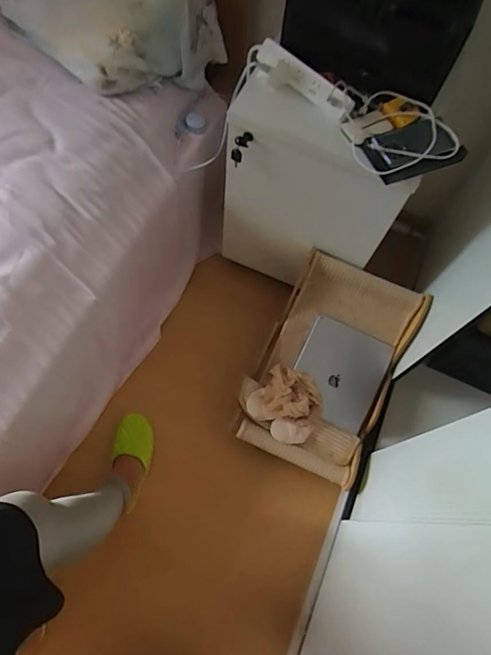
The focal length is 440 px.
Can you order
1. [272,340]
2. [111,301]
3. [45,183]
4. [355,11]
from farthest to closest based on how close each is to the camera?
[272,340] → [111,301] → [45,183] → [355,11]

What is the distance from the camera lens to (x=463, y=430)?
2.329 ft

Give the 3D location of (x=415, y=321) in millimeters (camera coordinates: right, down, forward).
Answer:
(433, -15, 1123)

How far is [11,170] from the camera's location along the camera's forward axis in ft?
3.13

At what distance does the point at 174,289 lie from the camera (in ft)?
4.02

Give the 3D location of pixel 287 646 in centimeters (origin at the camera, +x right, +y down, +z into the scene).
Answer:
(9.4, 72.4, 100.0)

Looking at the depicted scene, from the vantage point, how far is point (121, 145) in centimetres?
102.7

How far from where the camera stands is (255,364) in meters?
1.20

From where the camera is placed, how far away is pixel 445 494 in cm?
67.1

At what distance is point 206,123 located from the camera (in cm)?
108.0

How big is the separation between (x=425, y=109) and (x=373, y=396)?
2.205 feet

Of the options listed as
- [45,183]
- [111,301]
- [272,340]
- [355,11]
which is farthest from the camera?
[272,340]

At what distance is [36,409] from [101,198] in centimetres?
53.2

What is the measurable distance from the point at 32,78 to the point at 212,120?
0.43 m

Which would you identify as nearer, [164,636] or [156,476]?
[164,636]

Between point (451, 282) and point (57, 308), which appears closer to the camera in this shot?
point (57, 308)

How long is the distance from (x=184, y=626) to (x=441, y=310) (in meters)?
0.99

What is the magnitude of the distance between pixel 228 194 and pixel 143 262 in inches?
10.52

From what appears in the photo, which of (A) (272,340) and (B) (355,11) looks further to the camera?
(A) (272,340)

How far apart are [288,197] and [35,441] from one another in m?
0.85

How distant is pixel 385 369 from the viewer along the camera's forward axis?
1150mm

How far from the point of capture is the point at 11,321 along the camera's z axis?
85.4 cm

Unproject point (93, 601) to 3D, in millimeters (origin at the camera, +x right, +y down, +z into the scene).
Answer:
(-369, 667, 1073)
